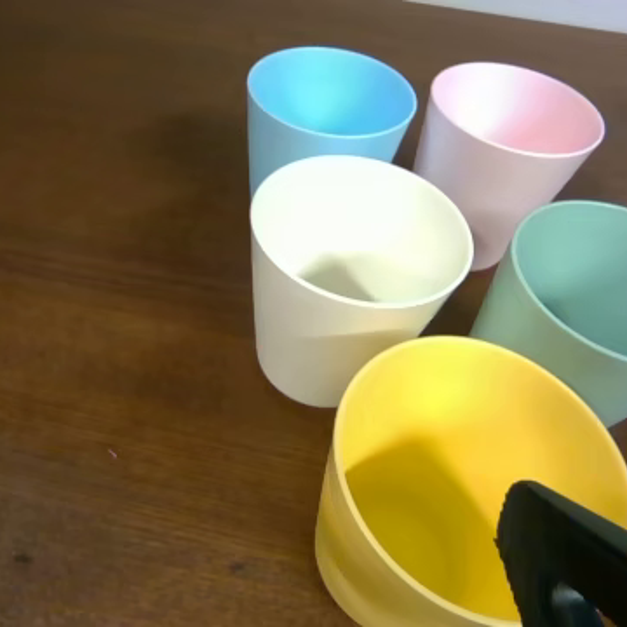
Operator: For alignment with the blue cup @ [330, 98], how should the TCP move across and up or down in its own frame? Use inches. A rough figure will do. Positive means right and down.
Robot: (2, -2)
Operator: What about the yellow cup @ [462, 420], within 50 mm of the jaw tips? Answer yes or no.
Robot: no
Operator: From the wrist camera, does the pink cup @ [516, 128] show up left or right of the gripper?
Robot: right
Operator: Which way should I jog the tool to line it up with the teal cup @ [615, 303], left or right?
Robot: right
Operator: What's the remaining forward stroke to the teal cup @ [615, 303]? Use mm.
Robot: 139
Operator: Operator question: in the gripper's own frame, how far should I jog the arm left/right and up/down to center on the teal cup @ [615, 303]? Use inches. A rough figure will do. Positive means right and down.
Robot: (6, 1)
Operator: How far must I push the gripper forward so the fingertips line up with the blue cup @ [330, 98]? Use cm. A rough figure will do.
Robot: 23
